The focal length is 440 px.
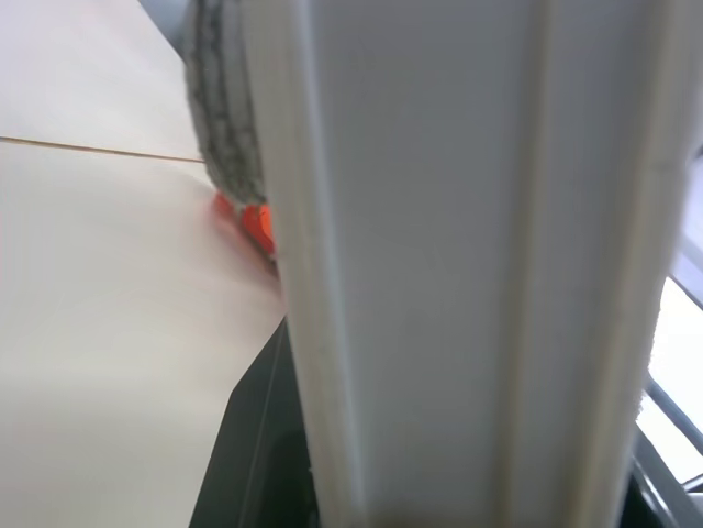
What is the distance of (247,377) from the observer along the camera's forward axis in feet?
0.207

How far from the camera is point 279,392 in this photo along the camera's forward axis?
0.060 metres

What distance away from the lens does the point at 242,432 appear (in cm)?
5.8

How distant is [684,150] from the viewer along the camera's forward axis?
0.044 m

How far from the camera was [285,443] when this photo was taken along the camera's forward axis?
5.7cm

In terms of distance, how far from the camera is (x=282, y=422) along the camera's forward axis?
0.189 ft

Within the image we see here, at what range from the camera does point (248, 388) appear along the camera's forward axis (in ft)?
0.201

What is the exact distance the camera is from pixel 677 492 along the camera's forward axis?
0.193 feet
